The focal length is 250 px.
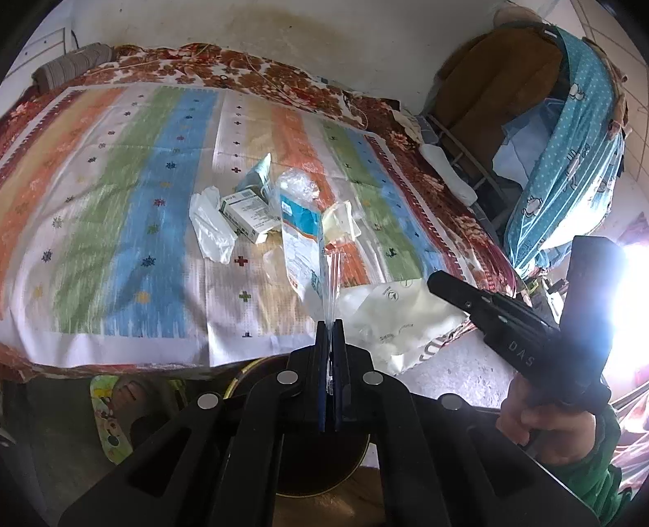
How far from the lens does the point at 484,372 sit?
138.0 centimetres

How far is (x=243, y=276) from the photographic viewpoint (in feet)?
1.160

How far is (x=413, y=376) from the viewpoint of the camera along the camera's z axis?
1.109m

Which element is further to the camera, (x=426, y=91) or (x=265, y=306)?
(x=426, y=91)

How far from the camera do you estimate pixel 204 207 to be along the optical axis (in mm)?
380

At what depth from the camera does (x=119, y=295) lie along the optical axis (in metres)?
0.249

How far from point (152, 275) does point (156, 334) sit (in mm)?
82

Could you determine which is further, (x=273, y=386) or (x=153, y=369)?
(x=153, y=369)

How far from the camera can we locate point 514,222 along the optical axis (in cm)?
82.8

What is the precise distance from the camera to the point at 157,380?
0.444 metres

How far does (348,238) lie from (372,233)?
10.6cm

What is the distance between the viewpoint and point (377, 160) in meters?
0.884

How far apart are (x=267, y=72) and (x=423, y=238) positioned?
982mm

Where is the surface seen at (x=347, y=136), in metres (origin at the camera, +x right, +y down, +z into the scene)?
(0.086, -0.492, 0.885)

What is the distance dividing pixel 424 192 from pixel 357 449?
2.861ft

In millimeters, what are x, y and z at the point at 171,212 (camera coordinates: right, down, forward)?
(-253, -85, 358)

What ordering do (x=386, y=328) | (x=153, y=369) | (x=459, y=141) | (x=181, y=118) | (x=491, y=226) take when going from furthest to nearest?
(x=459, y=141)
(x=491, y=226)
(x=181, y=118)
(x=153, y=369)
(x=386, y=328)

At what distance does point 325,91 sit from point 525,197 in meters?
1.008

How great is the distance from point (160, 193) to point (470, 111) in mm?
1405

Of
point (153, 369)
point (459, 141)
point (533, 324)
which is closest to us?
point (533, 324)

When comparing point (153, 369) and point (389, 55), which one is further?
point (389, 55)

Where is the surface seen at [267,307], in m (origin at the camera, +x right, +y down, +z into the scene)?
(-0.081, 0.061, 0.347)

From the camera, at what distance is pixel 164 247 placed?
12.59 inches
